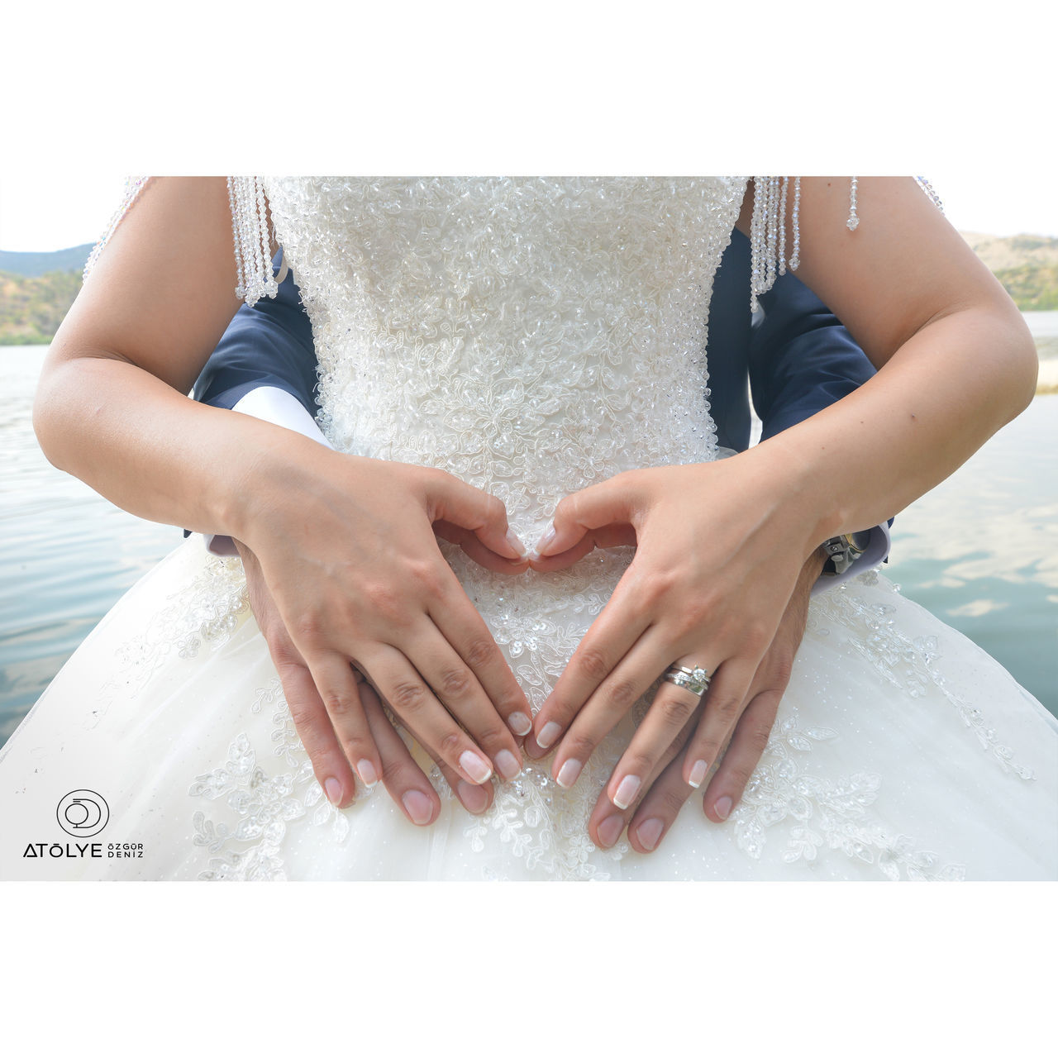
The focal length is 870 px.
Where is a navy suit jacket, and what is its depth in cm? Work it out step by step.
Location: (740, 348)
Edge pixels: (211, 359), (861, 354)
Apparent span = sqrt((861 - 211)^2 + (359 - 354)^2) = 650 px
Physical span ≈ 42.0 cm
Distance = focal length * physical span / apparent span = 870 * 42.0 / 650 = 56.2 cm
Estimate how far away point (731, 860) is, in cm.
38.4
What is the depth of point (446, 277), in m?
0.45
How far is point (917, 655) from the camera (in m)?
0.49
